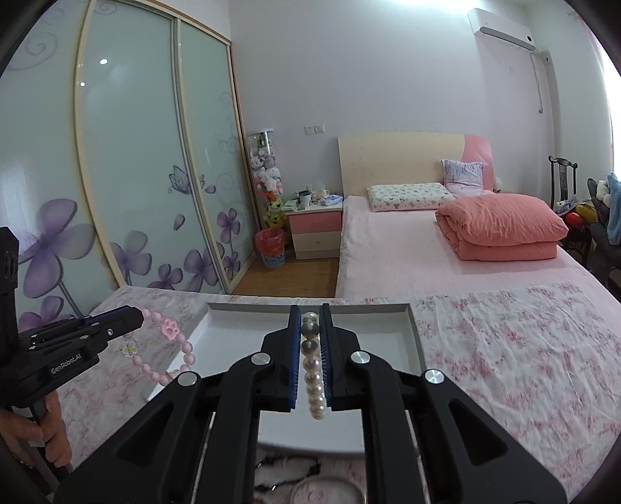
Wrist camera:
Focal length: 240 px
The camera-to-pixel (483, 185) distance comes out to 5.6 ft.
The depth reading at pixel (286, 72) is 5.7 ft.
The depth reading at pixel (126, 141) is 2.8 ft.
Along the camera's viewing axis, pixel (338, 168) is 6.8 ft out.
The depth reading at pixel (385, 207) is 5.4 ft.
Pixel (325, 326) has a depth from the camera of 0.3 ft.
